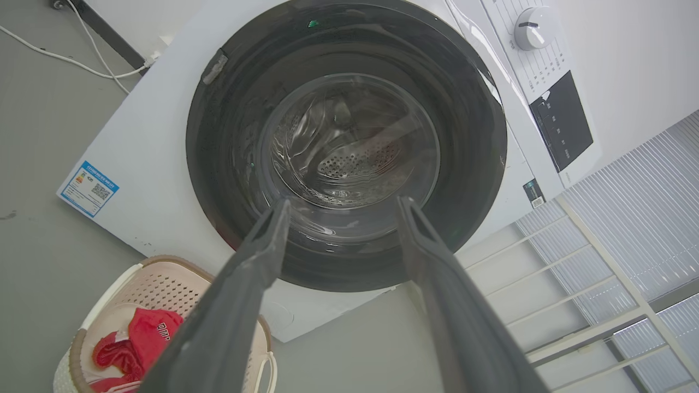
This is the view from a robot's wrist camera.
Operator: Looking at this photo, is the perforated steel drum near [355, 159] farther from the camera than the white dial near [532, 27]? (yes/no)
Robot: yes
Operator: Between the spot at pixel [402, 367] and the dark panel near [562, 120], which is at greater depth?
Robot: the spot at pixel [402, 367]
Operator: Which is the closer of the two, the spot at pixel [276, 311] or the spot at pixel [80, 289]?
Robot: the spot at pixel [80, 289]
